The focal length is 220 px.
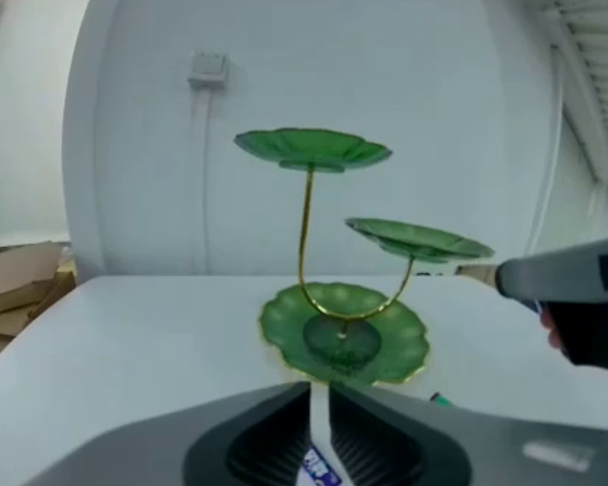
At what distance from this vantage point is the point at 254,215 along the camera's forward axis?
0.589 metres

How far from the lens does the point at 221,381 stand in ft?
0.756

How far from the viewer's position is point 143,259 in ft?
1.718

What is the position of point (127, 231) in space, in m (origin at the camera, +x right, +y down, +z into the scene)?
(-0.451, -0.042, 0.493)

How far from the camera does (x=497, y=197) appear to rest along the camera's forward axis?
2.921 feet

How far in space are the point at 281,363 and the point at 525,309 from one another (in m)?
0.691

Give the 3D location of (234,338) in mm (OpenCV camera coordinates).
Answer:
(-108, 142, 309)

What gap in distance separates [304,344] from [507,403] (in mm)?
305

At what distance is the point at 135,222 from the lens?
497mm

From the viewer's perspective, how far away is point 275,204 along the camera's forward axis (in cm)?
59.7

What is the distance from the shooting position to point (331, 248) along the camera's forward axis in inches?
26.67

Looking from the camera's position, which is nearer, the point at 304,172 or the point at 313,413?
the point at 313,413

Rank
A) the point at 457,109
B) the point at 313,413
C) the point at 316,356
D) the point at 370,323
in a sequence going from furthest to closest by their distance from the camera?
1. the point at 457,109
2. the point at 370,323
3. the point at 316,356
4. the point at 313,413

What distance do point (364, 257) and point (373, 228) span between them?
401mm

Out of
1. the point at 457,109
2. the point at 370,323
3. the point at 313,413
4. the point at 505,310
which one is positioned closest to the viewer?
the point at 313,413

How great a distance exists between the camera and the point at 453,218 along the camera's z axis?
81.7 centimetres

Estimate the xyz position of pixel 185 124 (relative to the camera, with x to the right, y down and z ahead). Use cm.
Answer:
(-28.1, -28.9, 47.9)

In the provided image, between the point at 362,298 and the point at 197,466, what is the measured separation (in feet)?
1.251

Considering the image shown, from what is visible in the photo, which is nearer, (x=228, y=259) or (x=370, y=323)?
(x=370, y=323)

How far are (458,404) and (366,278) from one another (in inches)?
15.73

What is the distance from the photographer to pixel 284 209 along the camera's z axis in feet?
1.992

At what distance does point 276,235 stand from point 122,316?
41.4 centimetres

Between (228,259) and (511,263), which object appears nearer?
(511,263)
